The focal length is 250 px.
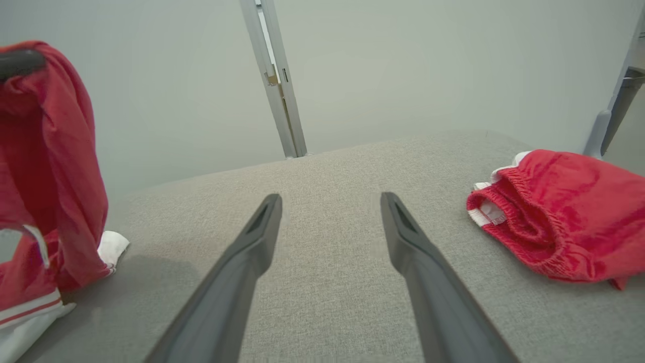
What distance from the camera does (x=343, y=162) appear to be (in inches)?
17.69

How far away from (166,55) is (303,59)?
0.368 m

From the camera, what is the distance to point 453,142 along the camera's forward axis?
1.468 feet

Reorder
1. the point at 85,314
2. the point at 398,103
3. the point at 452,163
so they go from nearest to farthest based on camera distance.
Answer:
1. the point at 85,314
2. the point at 452,163
3. the point at 398,103

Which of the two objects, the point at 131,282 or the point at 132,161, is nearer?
the point at 131,282

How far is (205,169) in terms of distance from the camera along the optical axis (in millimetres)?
822

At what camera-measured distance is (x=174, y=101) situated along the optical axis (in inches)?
27.95

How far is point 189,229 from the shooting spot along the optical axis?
13.60 inches

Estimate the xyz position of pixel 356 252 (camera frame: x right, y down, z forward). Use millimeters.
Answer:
(36, 77, 265)

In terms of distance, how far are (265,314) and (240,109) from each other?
0.634 m

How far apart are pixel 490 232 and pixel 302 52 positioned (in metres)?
0.621

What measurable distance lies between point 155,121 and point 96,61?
0.673ft

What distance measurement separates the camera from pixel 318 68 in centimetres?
68.9

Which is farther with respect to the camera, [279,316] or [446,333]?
[279,316]

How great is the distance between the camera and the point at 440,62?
26.99 inches

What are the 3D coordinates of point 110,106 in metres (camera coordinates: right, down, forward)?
(-0.618, -0.216, 0.704)

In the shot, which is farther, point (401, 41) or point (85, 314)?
point (401, 41)

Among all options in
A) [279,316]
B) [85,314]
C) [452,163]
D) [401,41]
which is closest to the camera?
[279,316]

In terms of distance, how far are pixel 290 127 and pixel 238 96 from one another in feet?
0.573

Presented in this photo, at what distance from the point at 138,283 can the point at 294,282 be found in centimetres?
18.6

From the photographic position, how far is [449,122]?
778 mm

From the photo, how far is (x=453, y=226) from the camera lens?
0.274 m

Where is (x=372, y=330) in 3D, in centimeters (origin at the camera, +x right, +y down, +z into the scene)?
(4.1, 12.3, 20.2)
